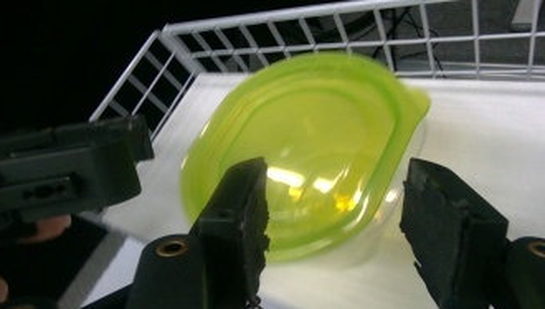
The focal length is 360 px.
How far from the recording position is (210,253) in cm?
7.5

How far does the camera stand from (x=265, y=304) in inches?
15.65

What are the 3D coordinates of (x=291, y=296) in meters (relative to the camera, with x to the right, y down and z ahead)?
(0.021, 0.152, 0.376)

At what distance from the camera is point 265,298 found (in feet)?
1.31

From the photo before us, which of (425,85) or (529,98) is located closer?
(529,98)

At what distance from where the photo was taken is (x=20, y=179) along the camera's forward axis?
0.13m

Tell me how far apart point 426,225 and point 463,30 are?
4.987 feet

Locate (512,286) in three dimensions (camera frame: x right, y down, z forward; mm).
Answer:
(43, 24, 60)

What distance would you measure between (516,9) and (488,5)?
0.11 metres

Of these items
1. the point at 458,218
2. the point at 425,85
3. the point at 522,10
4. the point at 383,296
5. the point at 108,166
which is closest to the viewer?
the point at 458,218

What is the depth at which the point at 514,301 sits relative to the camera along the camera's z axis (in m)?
0.06

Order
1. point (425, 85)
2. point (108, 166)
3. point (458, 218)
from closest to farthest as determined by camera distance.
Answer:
point (458, 218) < point (108, 166) < point (425, 85)

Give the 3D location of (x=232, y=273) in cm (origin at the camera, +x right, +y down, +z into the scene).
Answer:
(-0.8, 2.5, 7.6)

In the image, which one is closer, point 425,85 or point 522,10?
point 425,85

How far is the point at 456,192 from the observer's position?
7.8 centimetres

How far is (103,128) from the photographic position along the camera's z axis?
18.0 cm

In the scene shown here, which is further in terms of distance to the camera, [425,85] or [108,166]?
[425,85]

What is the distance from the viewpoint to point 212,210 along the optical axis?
0.08 m

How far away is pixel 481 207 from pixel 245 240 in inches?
1.97

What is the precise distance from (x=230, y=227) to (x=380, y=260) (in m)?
0.32

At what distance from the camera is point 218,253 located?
75 millimetres

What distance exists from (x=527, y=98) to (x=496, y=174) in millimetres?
45

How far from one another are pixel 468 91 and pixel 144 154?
18.0cm
